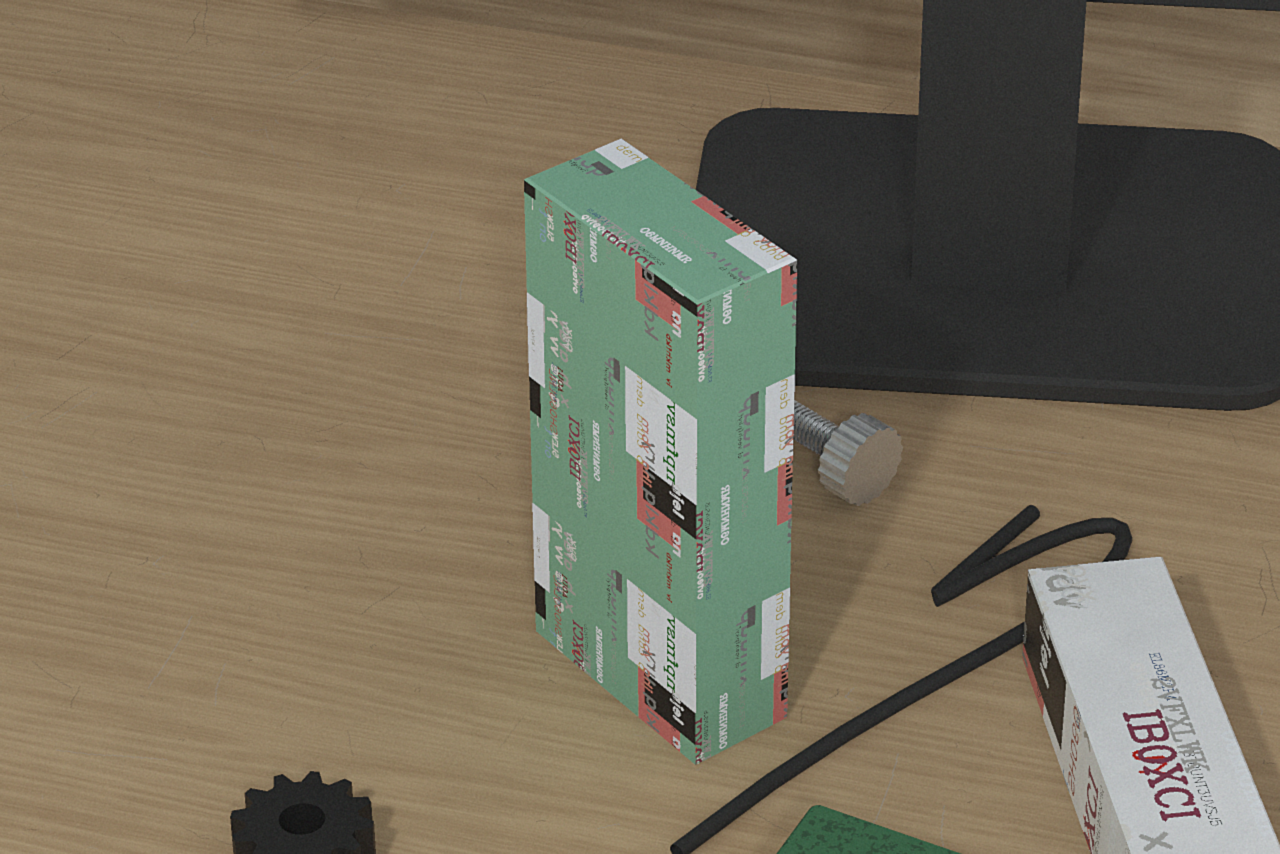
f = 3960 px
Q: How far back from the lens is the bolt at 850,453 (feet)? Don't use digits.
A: Four feet
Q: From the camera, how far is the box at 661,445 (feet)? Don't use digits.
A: Four feet
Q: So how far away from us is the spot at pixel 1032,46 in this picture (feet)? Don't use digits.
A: Four feet
